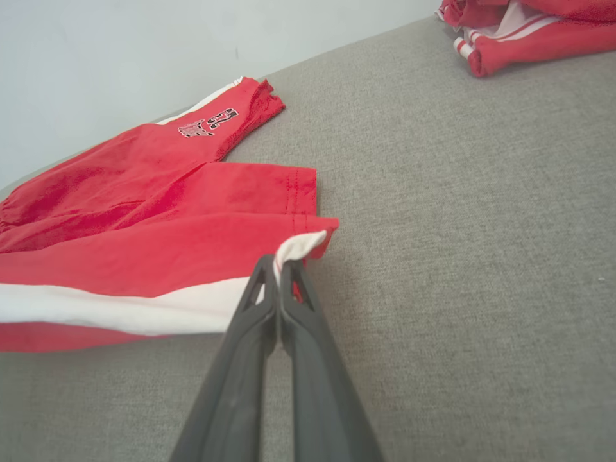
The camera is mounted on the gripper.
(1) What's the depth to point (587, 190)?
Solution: 15.9 cm
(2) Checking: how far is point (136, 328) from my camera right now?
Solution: 14.8 cm
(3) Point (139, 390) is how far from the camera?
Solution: 16.6 cm
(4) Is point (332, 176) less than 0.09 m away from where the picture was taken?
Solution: no
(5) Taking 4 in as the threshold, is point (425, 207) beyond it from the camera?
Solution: yes
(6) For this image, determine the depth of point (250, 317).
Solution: 7.8 cm
